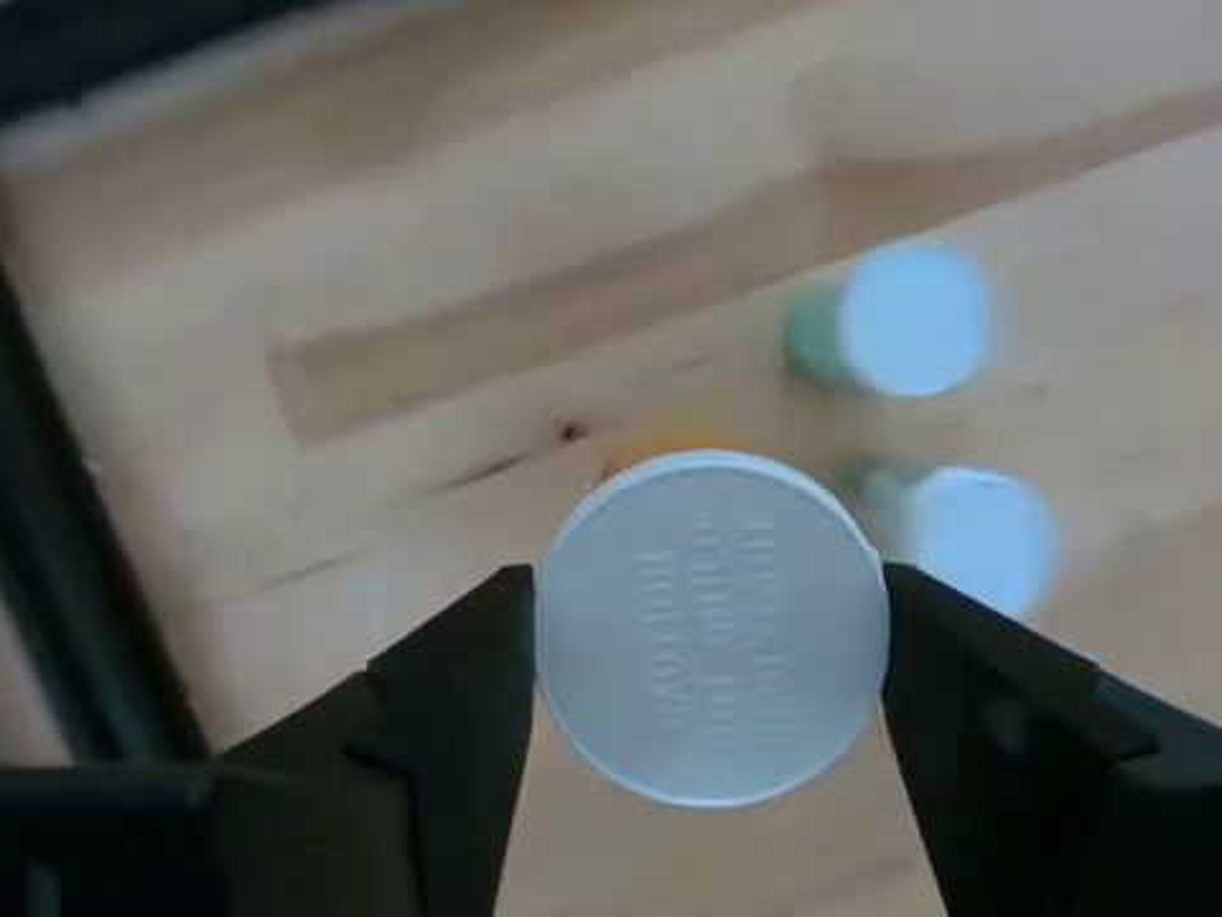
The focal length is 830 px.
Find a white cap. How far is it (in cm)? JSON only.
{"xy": [714, 612], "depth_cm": 9.7}
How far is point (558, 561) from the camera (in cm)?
9.7
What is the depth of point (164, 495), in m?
0.198
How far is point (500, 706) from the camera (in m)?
0.086
